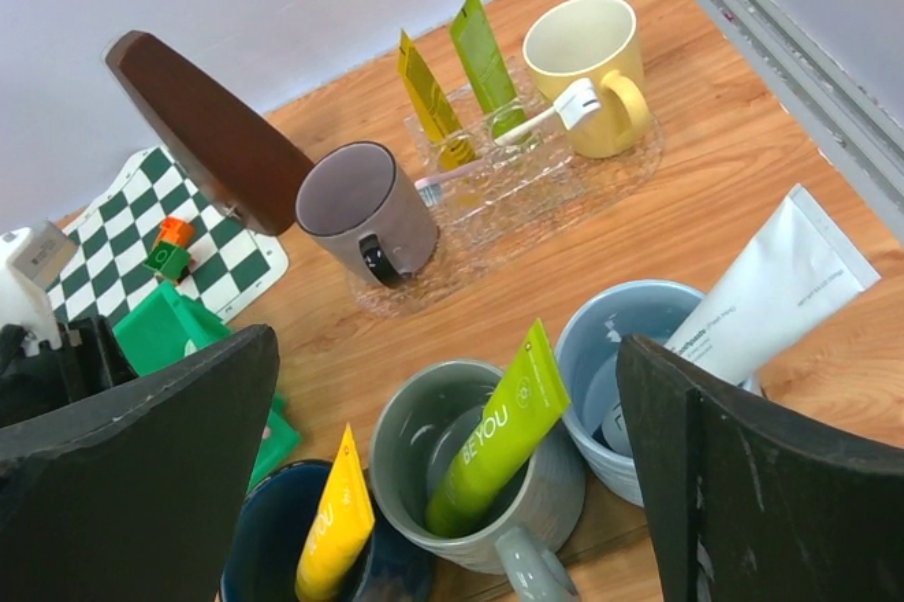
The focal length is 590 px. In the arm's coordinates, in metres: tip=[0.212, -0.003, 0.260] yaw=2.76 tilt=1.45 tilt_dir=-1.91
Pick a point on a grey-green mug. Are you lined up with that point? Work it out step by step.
Grey-green mug: at (536, 506)
Going straight down, the gripper lands at: (606, 508)
Offset right in the picture ~ -0.020 m
Offset up in the picture ~ -0.012 m
Picture right, in the arm's axes = (cos(yaw), sin(yaw)) = (cos(2.76), sin(2.76)) = (-0.928, 0.372)
Picture up, in the arm's axes = (-sin(yaw), cos(yaw)) = (-0.372, -0.928)
Move = offset right * picture right + offset up * picture up = -0.020 * (-0.928, 0.372) + (-0.012) * (-0.372, -0.928) = (0.023, 0.004) m
Goal = tip + move = (0.212, -0.003) + (0.023, 0.004) = (0.235, 0.001) m
Distance to move = sqrt(0.023**2 + 0.004**2) = 0.023 m
Lined up (within 0.02 m)? 0.023 >= 0.02, so no
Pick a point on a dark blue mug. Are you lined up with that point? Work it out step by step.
Dark blue mug: at (268, 527)
Going straight down, the gripper lands at: (606, 508)
Offset right in the picture ~ -0.172 m
Offset up in the picture ~ -0.013 m
Picture right, in the arm's axes = (cos(yaw), sin(yaw)) = (cos(2.76), sin(2.76)) = (-0.928, 0.372)
Picture up, in the arm's axes = (-sin(yaw), cos(yaw)) = (-0.372, -0.928)
Move = offset right * picture right + offset up * picture up = -0.172 * (-0.928, 0.372) + (-0.013) * (-0.372, -0.928) = (0.164, -0.052) m
Goal = tip + move = (0.212, -0.003) + (0.164, -0.052) = (0.376, -0.055) m
Distance to move = sqrt(0.164**2 + (-0.052)**2) = 0.172 m
Lined up (within 0.02 m)? 0.172 >= 0.02, so no
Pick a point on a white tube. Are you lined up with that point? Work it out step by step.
White tube: at (756, 294)
Going straight down, the gripper lands at: (606, 508)
Offset right in the picture ~ 0.089 m
Offset up in the picture ~ 0.051 m
Picture right, in the arm's axes = (cos(yaw), sin(yaw)) = (cos(2.76), sin(2.76)) = (-0.928, 0.372)
Picture up, in the arm's axes = (-sin(yaw), cos(yaw)) = (-0.372, -0.928)
Move = offset right * picture right + offset up * picture up = 0.089 * (-0.928, 0.372) + 0.051 * (-0.372, -0.928) = (-0.102, -0.014) m
Goal = tip + move = (0.212, -0.003) + (-0.102, -0.014) = (0.110, -0.017) m
Distance to move = sqrt((-0.102)**2 + (-0.014)**2) = 0.103 m
Lined up (within 0.02 m)? 0.103 >= 0.02, so no
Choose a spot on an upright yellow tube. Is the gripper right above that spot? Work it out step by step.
Upright yellow tube: at (427, 82)
Going straight down, the gripper lands at: (606, 508)
Offset right in the picture ~ -0.073 m
Offset up in the picture ~ 0.271 m
Picture right, in the arm's axes = (cos(yaw), sin(yaw)) = (cos(2.76), sin(2.76)) = (-0.928, 0.372)
Picture up, in the arm's axes = (-sin(yaw), cos(yaw)) = (-0.372, -0.928)
Move = offset right * picture right + offset up * picture up = -0.073 * (-0.928, 0.372) + 0.271 * (-0.372, -0.928) = (-0.033, -0.279) m
Goal = tip + move = (0.212, -0.003) + (-0.033, -0.279) = (0.179, -0.282) m
Distance to move = sqrt((-0.033)**2 + (-0.279)**2) = 0.281 m
Lined up (within 0.02 m)? 0.281 >= 0.02, so no
